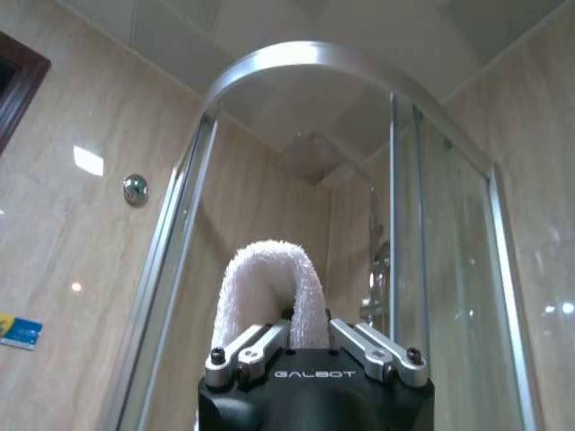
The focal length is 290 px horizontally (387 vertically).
which farther point <534, 347> or the towel at <269, 287> - point <534, 347>
which farther point <410, 268> or point <4, 291> - point <4, 291>
which farther point <74, 223> or point <10, 301> - point <74, 223>
